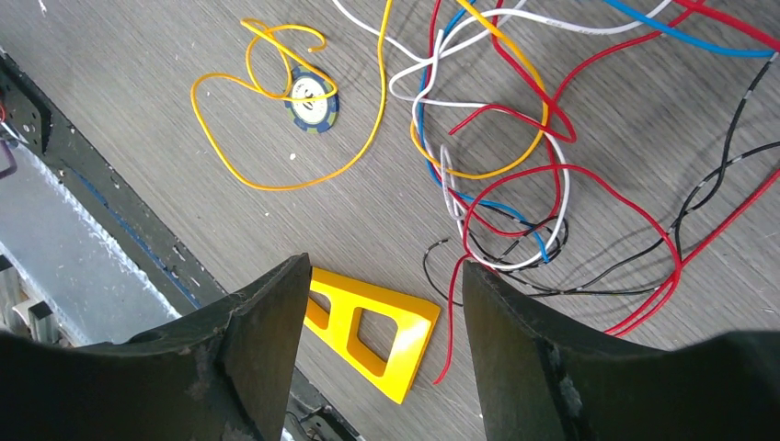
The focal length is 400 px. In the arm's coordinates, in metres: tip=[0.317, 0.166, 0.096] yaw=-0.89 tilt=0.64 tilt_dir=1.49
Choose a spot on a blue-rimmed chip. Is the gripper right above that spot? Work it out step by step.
Blue-rimmed chip: pixel (313, 114)
Where the gripper would land: (453, 200)
Offset right in the picture ≈ -0.094 m
Offset up in the picture ≈ 0.033 m
Picture right, in the arm's axes = (cos(yaw), sin(yaw)) = (cos(-0.89), sin(-0.89)) = (0.629, -0.777)
Picture up, in the arm's axes = (-sin(yaw), cos(yaw)) = (0.777, 0.629)
Move = offset right * picture right + offset up * picture up = -0.094 * (0.629, -0.777) + 0.033 * (0.777, 0.629) = (-0.033, 0.094) m
Goal = tip + move = (0.317, 0.166) + (-0.033, 0.094) = (0.284, 0.260) m
Length of the move = sqrt((-0.033)^2 + 0.094^2) = 0.100 m
Lined up (within 0.02 m)? 0.100 >= 0.02, so no
